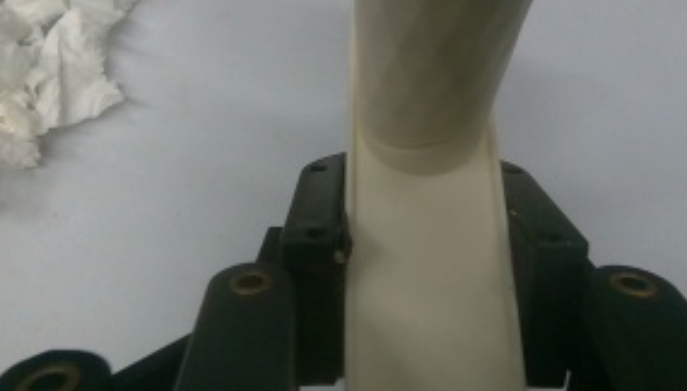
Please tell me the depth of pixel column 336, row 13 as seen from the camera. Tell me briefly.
Looks like 8.7 in.

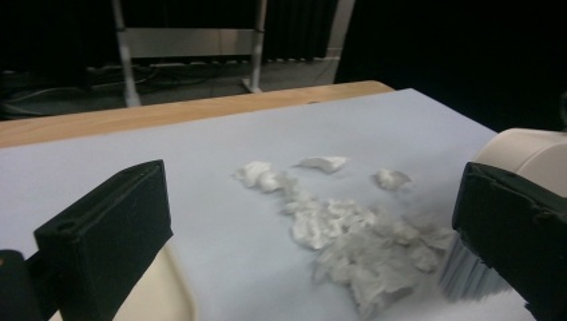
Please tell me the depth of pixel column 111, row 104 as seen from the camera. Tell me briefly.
Looks like 62.5 in.

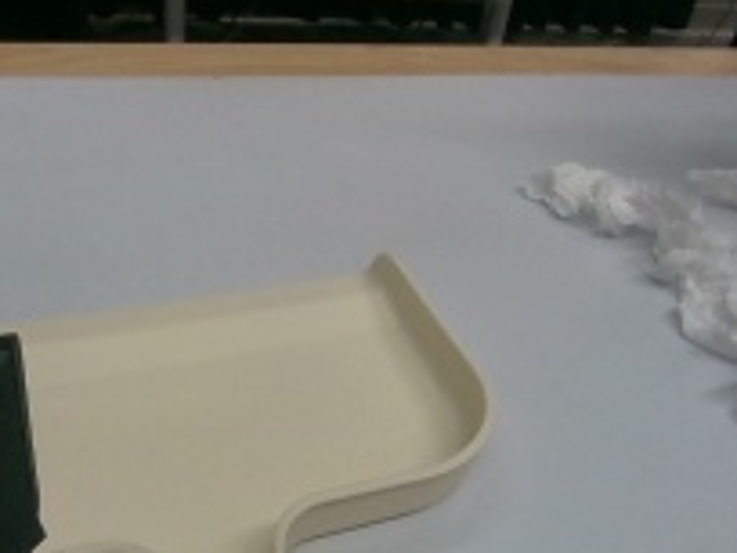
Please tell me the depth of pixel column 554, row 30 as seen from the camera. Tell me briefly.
Looks like 98.6 in.

